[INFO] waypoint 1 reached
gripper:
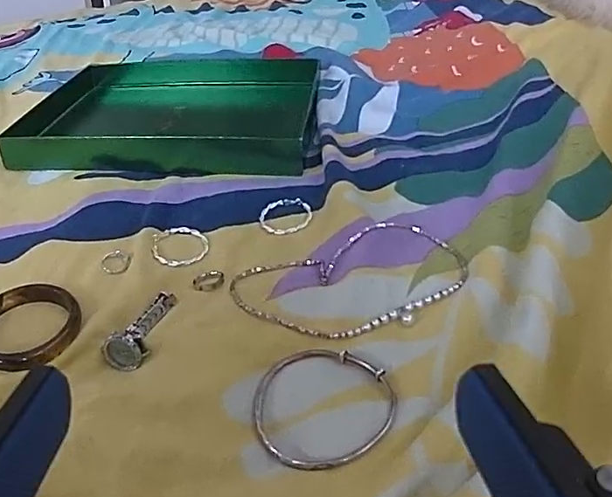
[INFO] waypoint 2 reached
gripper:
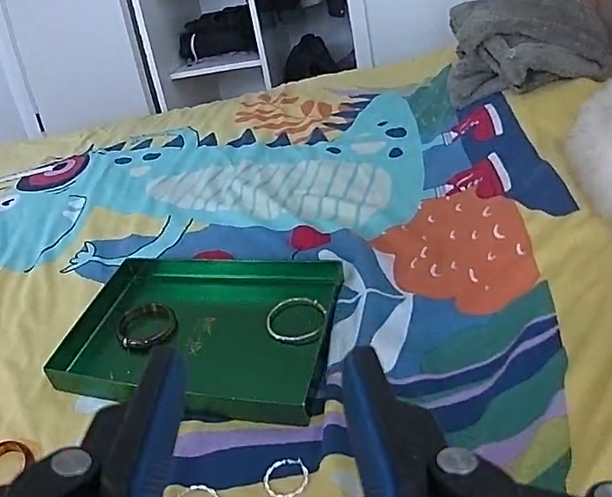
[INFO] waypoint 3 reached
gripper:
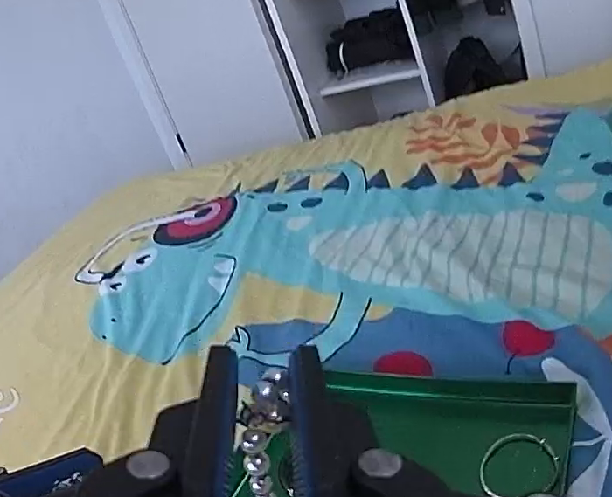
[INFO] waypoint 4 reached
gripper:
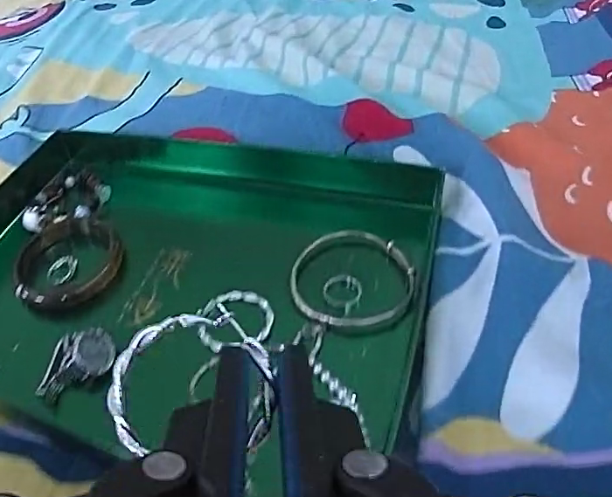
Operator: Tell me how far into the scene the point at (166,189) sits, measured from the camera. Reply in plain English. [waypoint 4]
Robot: It's about 376 millimeters away.
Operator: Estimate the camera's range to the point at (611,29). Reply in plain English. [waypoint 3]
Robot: 1206 millimeters from the camera.
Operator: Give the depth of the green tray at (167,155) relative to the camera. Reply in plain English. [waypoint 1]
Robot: It's about 446 millimeters away.
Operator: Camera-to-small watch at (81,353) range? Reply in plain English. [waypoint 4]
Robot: Depth: 255 millimeters.
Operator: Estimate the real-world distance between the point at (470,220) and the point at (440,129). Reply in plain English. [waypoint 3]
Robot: Roughly 386 millimeters.
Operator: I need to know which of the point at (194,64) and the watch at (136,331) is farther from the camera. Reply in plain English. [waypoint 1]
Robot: The more distant is the point at (194,64).
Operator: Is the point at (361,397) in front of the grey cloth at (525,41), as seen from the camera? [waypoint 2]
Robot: Yes.
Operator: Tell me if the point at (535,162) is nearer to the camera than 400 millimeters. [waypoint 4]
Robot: Yes.
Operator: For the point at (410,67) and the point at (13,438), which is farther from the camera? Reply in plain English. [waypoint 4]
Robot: That would be the point at (410,67).
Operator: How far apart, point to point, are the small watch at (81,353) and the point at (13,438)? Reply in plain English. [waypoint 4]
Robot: Approximately 60 millimeters.
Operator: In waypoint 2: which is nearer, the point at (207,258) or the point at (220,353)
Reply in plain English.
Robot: The point at (220,353) is closer to the camera.
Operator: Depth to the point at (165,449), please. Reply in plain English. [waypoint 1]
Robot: About 242 millimeters.
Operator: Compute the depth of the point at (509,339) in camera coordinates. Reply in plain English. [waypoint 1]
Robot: Its depth is about 262 millimeters.
